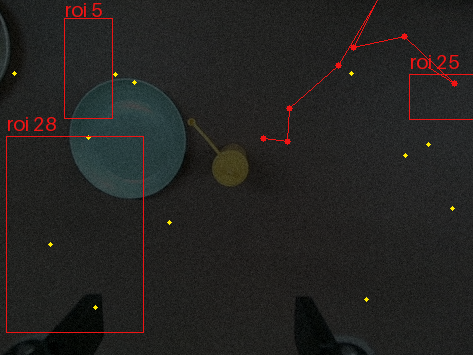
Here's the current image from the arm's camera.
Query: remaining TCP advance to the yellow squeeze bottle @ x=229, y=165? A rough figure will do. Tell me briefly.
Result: The yellow squeeze bottle @ x=229, y=165 is 27 cm ahead.
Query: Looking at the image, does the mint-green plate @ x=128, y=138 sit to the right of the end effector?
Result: No.
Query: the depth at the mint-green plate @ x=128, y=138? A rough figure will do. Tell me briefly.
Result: Its depth is about 56 cm.
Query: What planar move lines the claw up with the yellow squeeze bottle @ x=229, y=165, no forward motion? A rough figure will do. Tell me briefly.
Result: Approximately 2 cm right and 5 cm up.
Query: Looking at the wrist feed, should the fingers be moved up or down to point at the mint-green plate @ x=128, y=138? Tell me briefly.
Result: That's a move up.
